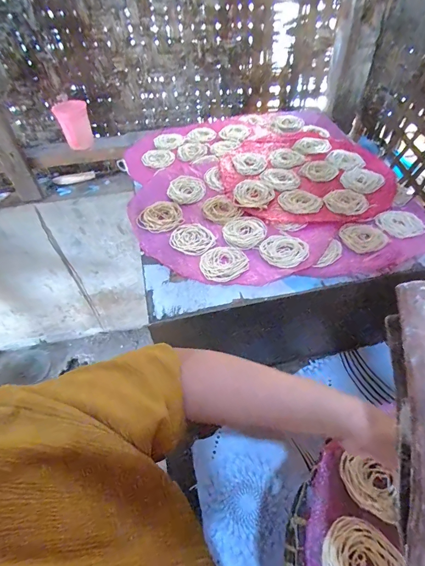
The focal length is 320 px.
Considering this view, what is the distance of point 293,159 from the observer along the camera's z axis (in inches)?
27.54

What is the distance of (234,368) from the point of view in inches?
13.56

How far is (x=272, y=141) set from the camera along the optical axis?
759mm

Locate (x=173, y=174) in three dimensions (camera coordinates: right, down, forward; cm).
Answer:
(-8.2, -22.5, 67.4)

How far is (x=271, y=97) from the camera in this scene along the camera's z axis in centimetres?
102.7

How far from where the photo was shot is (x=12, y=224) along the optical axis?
104.2cm

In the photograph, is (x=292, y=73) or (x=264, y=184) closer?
(x=264, y=184)

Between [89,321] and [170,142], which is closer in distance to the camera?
[170,142]

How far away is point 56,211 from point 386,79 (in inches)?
40.99

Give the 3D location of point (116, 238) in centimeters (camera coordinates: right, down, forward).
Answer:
(-35.2, -16.2, 119.4)

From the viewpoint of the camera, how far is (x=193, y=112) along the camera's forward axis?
101.5 cm

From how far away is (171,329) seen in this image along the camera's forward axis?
480 millimetres

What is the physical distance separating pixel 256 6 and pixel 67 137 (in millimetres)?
664

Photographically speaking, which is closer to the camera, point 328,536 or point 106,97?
point 328,536

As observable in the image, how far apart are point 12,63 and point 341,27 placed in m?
0.871

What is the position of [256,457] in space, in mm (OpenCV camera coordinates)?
(76, 299, 557)

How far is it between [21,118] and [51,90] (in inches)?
4.57

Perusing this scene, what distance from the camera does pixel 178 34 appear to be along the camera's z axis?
0.873 m

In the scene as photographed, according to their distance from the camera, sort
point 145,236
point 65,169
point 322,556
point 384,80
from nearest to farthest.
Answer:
1. point 322,556
2. point 145,236
3. point 384,80
4. point 65,169

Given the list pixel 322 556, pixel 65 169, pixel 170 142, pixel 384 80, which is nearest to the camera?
pixel 322 556

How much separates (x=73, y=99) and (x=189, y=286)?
76.1 cm

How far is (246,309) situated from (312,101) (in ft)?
2.945

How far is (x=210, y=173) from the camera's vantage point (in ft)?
2.227
